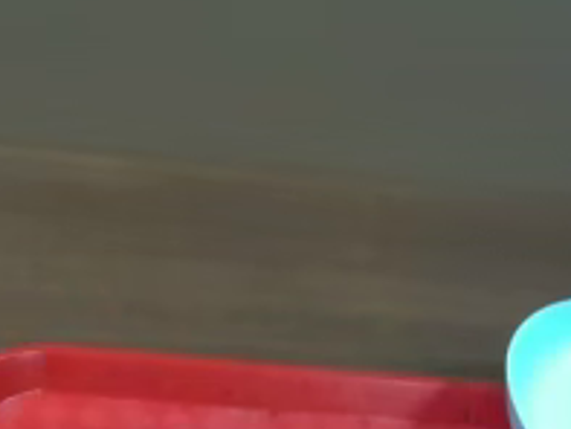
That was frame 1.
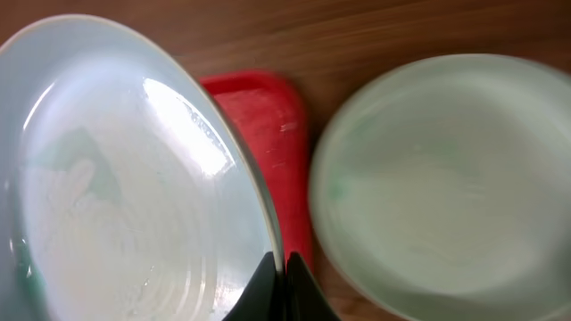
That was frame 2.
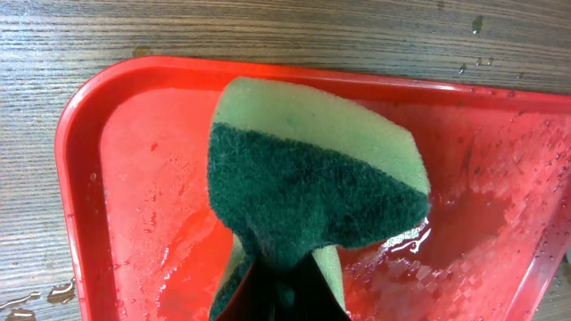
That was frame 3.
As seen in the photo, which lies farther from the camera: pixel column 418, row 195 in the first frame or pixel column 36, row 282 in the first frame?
Pixel column 418, row 195 in the first frame.
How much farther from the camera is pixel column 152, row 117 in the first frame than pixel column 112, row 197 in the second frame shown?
491 mm.
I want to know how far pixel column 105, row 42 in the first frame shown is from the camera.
589 mm.
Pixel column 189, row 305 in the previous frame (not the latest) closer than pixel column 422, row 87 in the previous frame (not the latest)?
Yes.
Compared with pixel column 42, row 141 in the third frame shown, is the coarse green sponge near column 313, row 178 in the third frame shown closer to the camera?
Yes.
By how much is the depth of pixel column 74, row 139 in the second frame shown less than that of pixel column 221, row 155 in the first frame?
519 mm.
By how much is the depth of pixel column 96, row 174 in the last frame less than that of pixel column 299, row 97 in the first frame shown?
503 mm.
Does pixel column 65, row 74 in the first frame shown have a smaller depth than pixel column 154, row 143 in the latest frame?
No.
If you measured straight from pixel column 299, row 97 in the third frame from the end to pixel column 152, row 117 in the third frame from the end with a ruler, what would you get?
99 mm.
